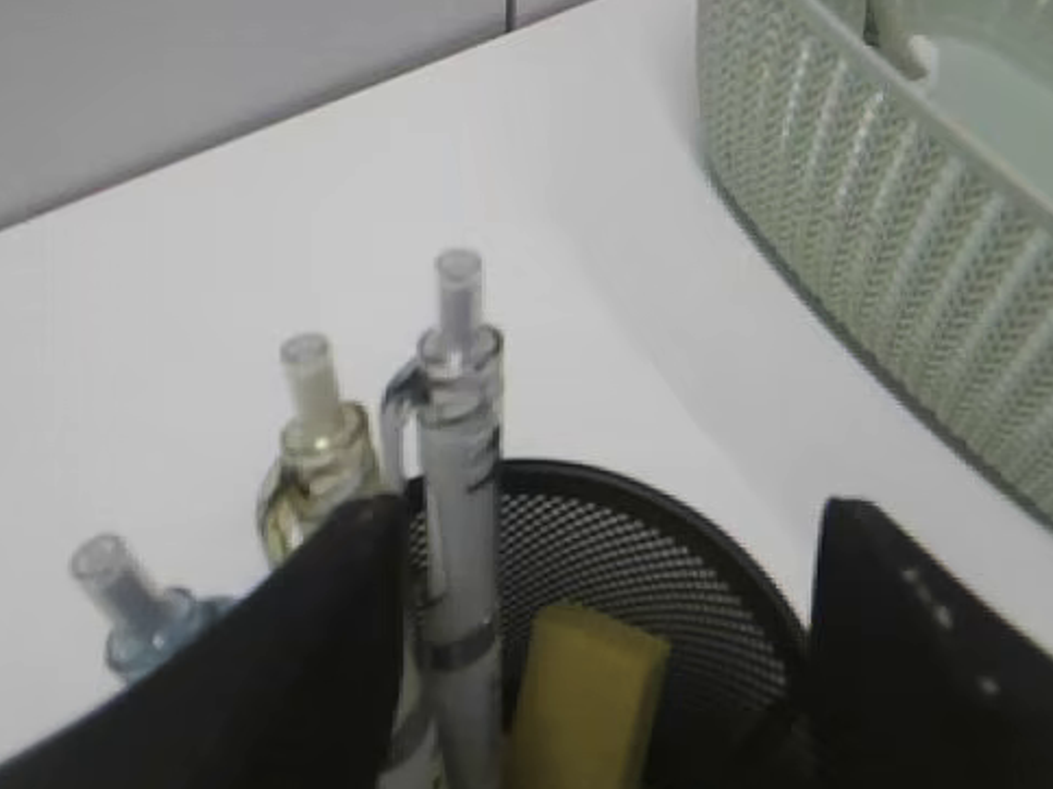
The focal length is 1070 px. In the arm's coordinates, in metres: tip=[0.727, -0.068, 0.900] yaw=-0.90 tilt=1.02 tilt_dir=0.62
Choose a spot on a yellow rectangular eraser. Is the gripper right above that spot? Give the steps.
Yellow rectangular eraser: pixel (594, 670)
Spot straight below the gripper: (568, 748)
Gap right in the image ≈ 0.003 m
Gap up in the image ≈ 0.009 m
Image right, in the arm's axes = (cos(yaw), sin(yaw)) = (cos(-0.90), sin(-0.90)) = (0.622, -0.783)
Image up, in the arm's axes = (-sin(yaw), cos(yaw)) = (0.783, 0.622)
Move = gap right × image right + gap up × image up = 0.003 × (0.622, -0.783) + 0.009 × (0.783, 0.622) = (0.009, 0.003) m
Target = tip + move = (0.727, -0.068) + (0.009, 0.003) = (0.736, -0.065) m
Length of the move = √(0.009² + 0.003²) = 0.009 m
Lined up (within 0.02 m)? 0.009 < 0.02, so yes
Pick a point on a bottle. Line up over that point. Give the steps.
Bottle: pixel (158, 622)
Spot straight below the gripper: (568, 748)
Gap right in the image ≈ -0.049 m
Gap up in the image ≈ -0.003 m
Image right, in the arm's axes = (cos(yaw), sin(yaw)) = (cos(-0.90), sin(-0.90)) = (0.622, -0.783)
Image up, in the arm's axes = (-sin(yaw), cos(yaw)) = (0.783, 0.622)
Move = gap right × image right + gap up × image up = -0.049 × (0.622, -0.783) + (-0.003) × (0.783, 0.622) = (-0.033, 0.037) m
Target = tip + move = (0.727, -0.068) + (-0.033, 0.037) = (0.694, -0.031) m
Length of the move = √((-0.033)² + 0.037²) = 0.050 m
Lined up before the move (within 0.02 m)? 0.050 ≥ 0.02, so no
